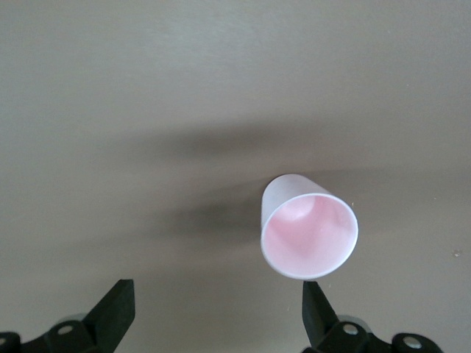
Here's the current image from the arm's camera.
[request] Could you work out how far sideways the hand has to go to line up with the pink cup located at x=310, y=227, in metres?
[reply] right by 0.084 metres
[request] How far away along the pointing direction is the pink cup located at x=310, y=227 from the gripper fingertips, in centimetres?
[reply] roughly 12.7 centimetres
